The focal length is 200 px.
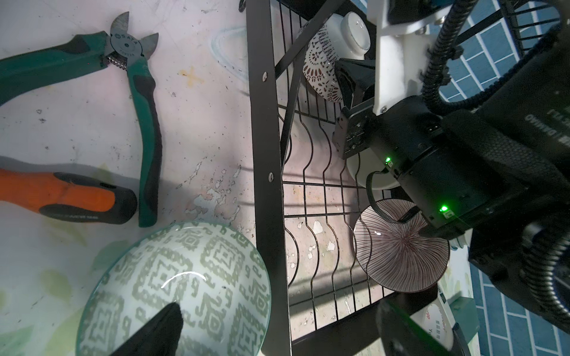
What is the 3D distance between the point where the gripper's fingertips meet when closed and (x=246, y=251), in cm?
7.9

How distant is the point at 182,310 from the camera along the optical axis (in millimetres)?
172

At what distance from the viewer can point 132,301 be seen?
14.7 centimetres

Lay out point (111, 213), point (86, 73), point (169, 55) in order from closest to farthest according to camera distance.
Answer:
point (111, 213) → point (86, 73) → point (169, 55)

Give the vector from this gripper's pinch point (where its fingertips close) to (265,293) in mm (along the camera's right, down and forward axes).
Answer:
(-9, 27, 74)

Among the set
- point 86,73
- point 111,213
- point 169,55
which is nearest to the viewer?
point 111,213

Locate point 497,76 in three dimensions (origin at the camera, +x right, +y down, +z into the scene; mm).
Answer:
(646, -324, 589)

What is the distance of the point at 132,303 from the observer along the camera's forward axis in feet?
0.483

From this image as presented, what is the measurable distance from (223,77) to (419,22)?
0.190 m

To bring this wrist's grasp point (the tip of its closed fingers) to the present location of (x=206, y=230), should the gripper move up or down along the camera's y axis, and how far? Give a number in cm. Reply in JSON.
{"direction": "up", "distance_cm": 2.5}

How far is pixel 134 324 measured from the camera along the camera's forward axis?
146mm

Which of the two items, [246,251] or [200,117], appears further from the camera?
[200,117]

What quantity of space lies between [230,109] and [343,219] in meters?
0.219

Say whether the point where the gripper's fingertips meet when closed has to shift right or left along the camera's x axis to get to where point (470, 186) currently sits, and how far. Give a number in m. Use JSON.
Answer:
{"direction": "right", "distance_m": 0.137}

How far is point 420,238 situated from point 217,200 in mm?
283

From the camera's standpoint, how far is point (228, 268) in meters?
0.185

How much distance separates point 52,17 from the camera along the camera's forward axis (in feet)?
0.531

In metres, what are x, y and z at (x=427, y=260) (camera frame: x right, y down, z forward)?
(0.209, 0.086, 0.277)

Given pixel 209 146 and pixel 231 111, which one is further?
pixel 231 111

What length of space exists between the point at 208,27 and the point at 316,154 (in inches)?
7.88

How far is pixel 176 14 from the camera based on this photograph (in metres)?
0.218

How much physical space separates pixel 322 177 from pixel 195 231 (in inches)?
7.93

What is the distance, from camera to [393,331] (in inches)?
3.08

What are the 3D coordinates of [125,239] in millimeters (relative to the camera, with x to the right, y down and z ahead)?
(-126, 34, 165)

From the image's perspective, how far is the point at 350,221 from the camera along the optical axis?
32.0 centimetres

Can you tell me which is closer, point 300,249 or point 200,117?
point 200,117

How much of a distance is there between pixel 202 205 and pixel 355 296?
25.4 centimetres
